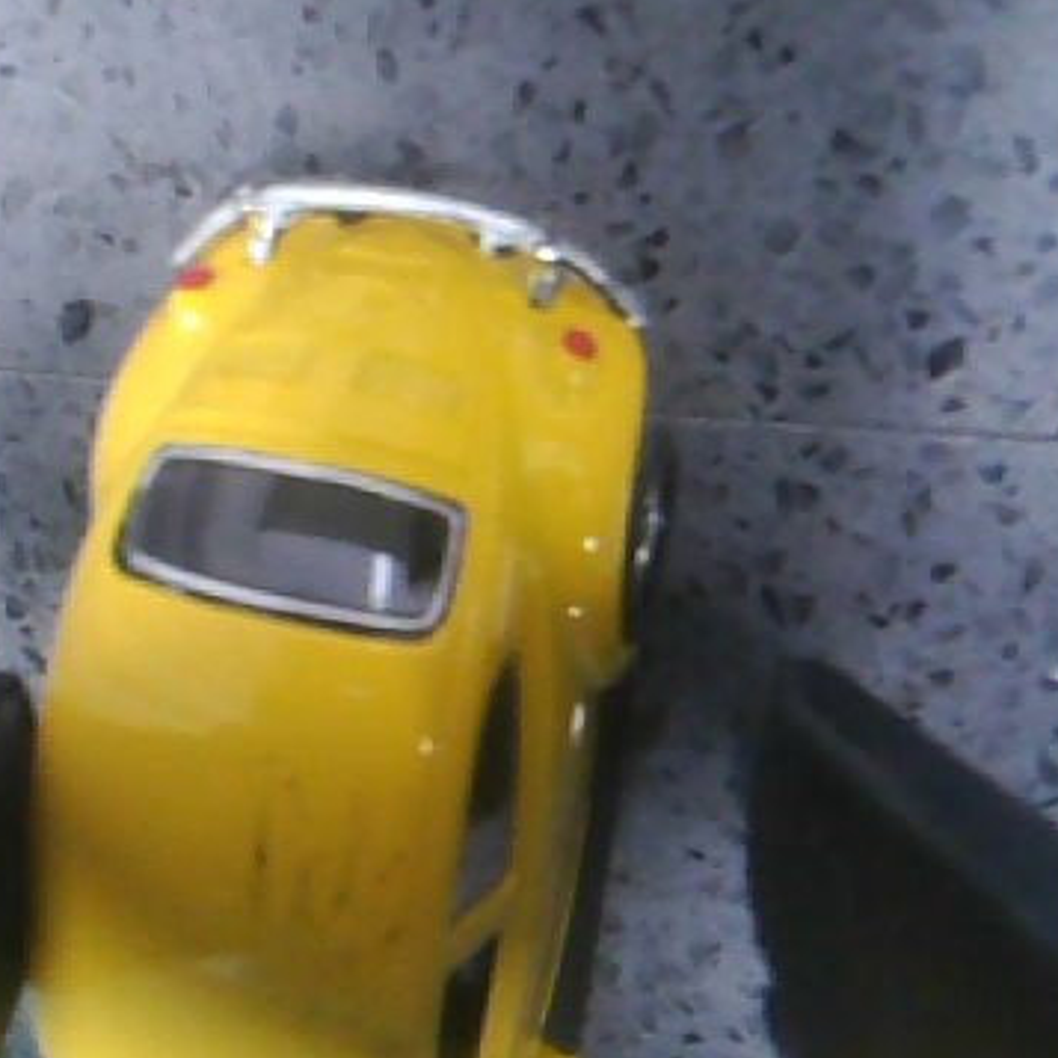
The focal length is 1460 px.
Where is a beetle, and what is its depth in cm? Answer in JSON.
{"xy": [330, 757], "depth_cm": 9.7}
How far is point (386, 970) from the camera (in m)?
0.10
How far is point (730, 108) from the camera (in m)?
0.11
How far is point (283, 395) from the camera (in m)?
0.11
